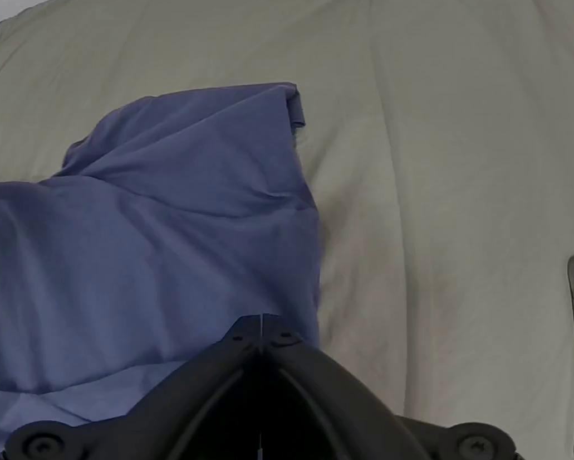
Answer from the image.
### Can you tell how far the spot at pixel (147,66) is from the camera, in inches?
The range from the camera to the spot at pixel (147,66) is 11.7 in.

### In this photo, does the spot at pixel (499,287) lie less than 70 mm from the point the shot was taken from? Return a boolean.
false

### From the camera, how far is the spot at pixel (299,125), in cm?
The spot at pixel (299,125) sits 23.7 cm from the camera.

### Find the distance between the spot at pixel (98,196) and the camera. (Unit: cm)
The range from the camera to the spot at pixel (98,196) is 20.2 cm.

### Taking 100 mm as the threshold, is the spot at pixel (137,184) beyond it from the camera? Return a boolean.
true

